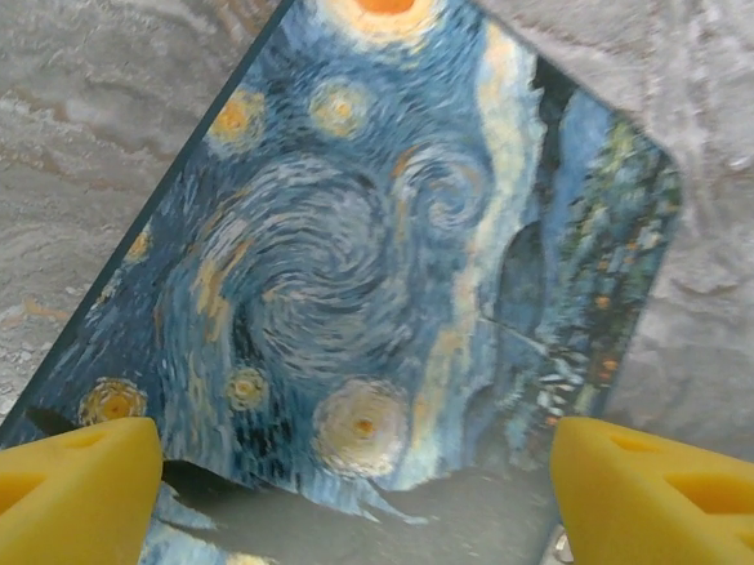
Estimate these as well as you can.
Is the gap between the fingertips and the Starry-Night box at pixel x=355, y=243 smaller than 0.095 metres? Answer yes or no.
=> yes
